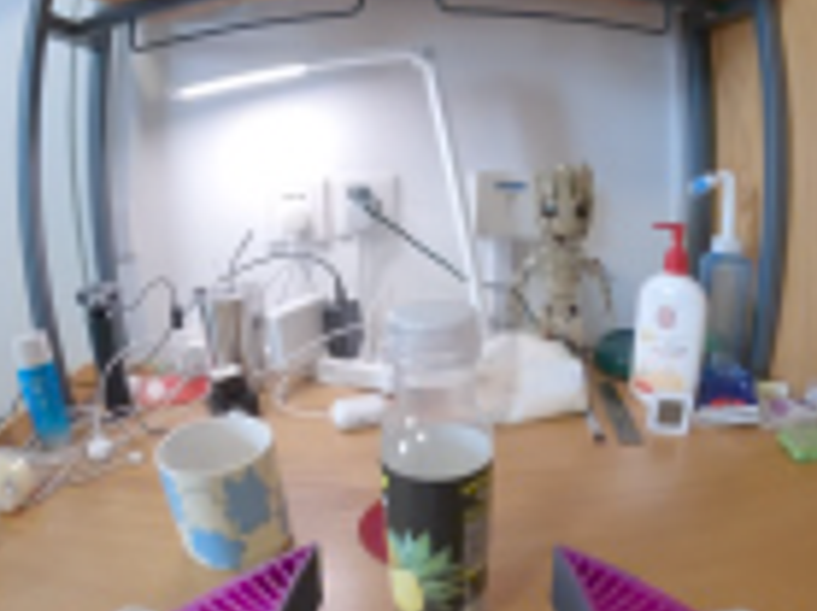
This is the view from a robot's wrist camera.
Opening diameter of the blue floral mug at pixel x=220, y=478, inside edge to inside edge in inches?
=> 3.0 in
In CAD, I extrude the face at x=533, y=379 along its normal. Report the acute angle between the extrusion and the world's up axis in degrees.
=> 68°
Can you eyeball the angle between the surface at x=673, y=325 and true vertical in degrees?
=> 1°
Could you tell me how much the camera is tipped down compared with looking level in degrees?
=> 14°
